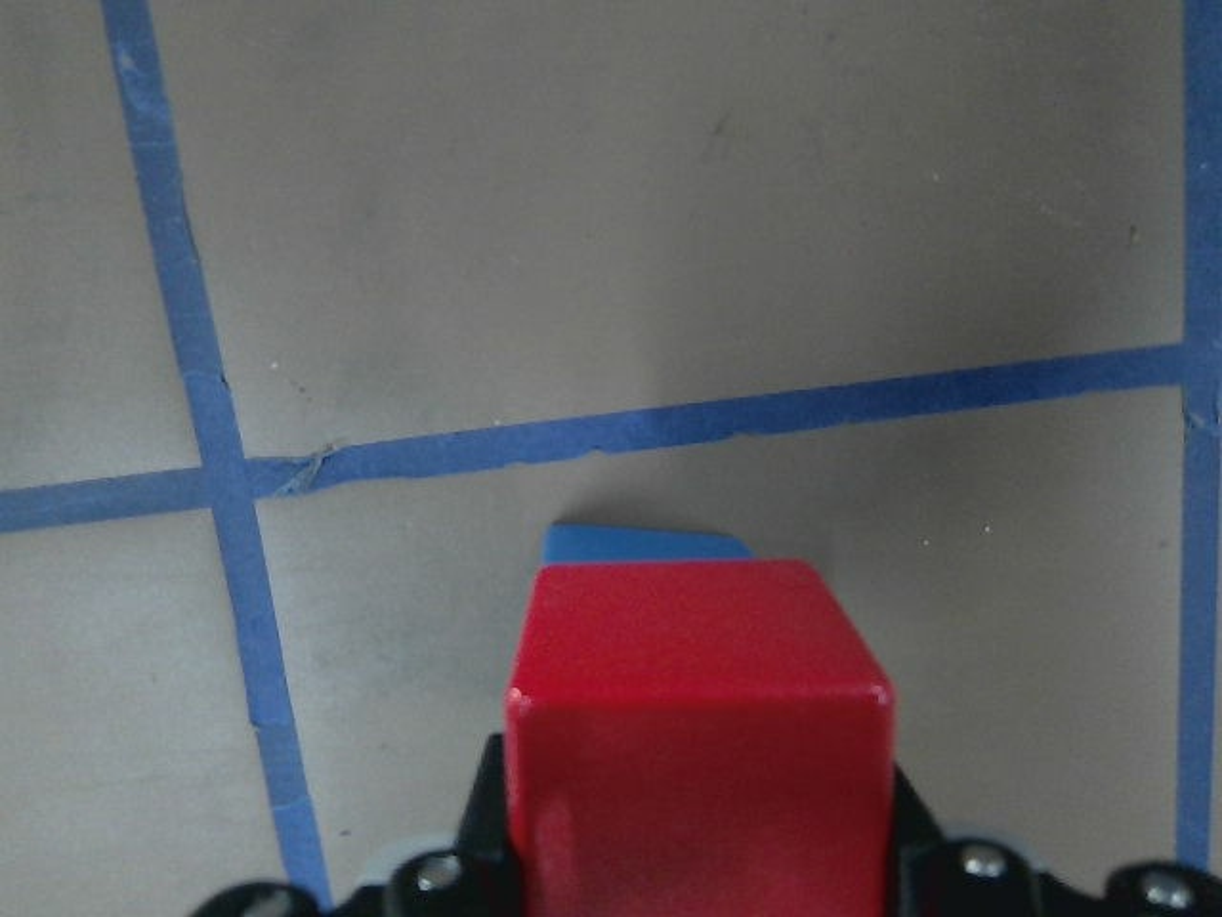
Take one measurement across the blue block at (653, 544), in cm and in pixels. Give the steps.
Real span ~ 4.8 cm
Opposite edges: (543, 544), (741, 544)
Span in the image = 741 - 543 = 198 px
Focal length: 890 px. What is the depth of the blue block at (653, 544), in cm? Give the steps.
Distance from the camera = focal length * real span / span in the image = 890 * 4.8 / 198 = 21.6 cm
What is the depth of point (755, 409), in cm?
21.3
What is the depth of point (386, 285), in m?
0.203
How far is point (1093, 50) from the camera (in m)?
0.201
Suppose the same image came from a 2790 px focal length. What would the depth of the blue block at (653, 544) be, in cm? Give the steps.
Distance from the camera = focal length * real span / span in the image = 2790 * 4.8 / 198 = 67.6 cm
